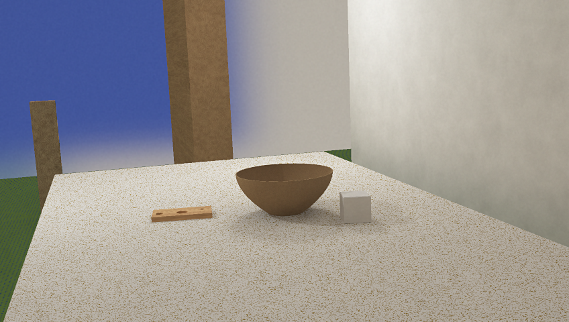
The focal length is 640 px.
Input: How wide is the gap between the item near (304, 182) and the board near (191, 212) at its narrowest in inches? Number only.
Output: 2.3
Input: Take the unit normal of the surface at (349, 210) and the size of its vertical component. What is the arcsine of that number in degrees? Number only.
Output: 0
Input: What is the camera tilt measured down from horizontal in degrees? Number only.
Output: 10
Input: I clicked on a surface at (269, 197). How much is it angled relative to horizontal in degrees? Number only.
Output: 57
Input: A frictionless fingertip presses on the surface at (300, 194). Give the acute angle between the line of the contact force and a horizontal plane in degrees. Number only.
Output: 30
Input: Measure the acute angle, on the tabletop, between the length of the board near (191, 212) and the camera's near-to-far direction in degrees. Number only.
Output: 82
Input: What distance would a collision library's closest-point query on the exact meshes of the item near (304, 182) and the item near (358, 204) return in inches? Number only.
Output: 1.0
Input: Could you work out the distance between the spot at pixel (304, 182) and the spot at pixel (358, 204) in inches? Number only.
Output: 3.4
